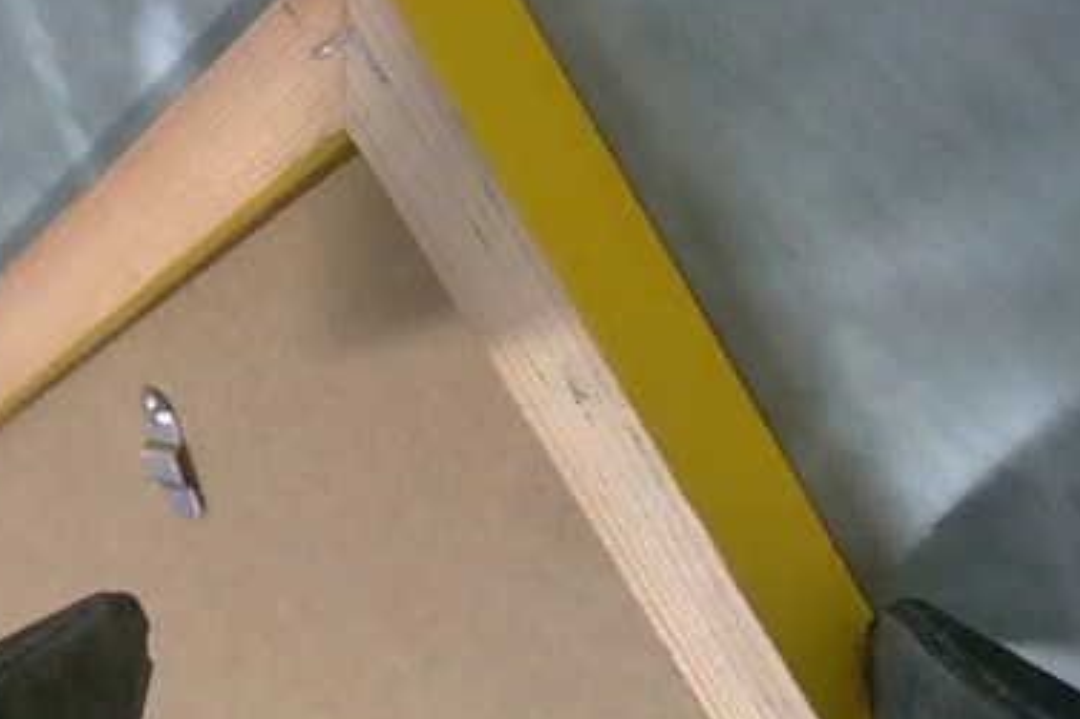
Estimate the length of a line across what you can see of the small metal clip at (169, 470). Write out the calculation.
True size ≈ 2.4 cm
Edges: (144, 388), (184, 516)
Apparent size = √((184 − 144)² + (516 − 388)²) = 134 px
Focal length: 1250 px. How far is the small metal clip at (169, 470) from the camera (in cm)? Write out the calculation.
Distance from the camera = focal length × true size / apparent size = 1250 × 2.4 / 134 = 22.4 cm
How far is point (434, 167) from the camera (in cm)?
13.9
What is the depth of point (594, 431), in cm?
14.4
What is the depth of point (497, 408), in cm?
16.3
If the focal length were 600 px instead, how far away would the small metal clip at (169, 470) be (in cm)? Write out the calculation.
Distance from the camera = focal length × true size / apparent size = 600 × 2.4 / 134 = 10.7 cm
